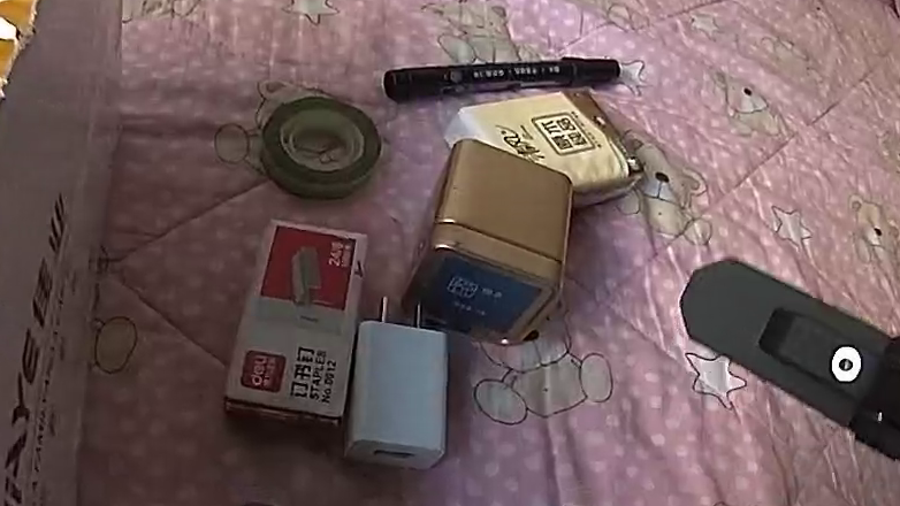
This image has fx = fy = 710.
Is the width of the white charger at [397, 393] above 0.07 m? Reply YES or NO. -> NO
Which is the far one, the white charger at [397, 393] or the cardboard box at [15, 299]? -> white charger
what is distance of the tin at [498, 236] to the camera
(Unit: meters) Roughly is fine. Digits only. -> 0.23
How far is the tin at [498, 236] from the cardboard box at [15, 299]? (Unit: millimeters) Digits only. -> 151
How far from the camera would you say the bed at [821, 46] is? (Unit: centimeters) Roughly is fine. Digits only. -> 48
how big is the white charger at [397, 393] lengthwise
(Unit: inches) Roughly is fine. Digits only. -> 2
